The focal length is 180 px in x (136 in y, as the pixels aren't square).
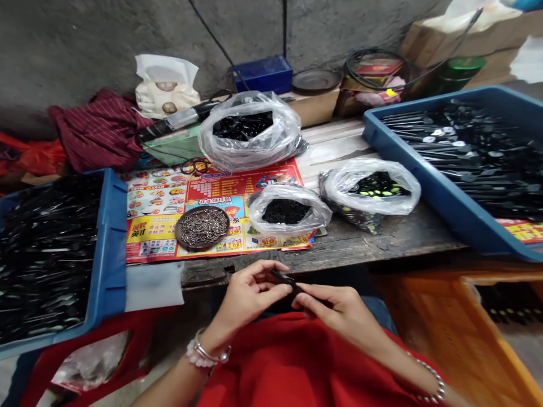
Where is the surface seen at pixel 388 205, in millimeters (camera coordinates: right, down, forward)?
(196, 4, 322)

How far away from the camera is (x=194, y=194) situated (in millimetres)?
430

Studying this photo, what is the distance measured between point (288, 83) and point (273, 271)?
55.4 cm

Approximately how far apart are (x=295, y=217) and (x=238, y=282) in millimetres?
178

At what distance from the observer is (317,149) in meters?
0.48

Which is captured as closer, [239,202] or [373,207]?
[373,207]

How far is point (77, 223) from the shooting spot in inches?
12.84

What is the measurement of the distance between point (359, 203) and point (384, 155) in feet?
0.73

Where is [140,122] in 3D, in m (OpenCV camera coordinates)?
(-0.299, -0.246, 0.377)

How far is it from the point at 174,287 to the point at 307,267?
0.25m

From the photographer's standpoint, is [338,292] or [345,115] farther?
[345,115]

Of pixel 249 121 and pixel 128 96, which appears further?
pixel 128 96

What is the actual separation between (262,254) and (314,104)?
0.49 m

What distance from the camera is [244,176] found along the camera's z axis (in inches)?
17.39

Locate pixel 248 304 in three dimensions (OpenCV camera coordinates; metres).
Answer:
(-0.030, 0.166, 0.221)

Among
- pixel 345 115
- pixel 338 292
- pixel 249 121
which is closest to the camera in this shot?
pixel 338 292

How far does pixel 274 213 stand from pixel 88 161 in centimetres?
48.9

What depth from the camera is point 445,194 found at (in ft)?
1.03

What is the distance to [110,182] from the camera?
1.216 feet

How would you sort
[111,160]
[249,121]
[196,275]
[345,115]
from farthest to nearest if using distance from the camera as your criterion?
[345,115]
[111,160]
[249,121]
[196,275]

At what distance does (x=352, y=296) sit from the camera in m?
0.23

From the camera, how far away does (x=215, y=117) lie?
1.159 feet

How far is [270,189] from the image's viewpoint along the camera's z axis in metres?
0.35
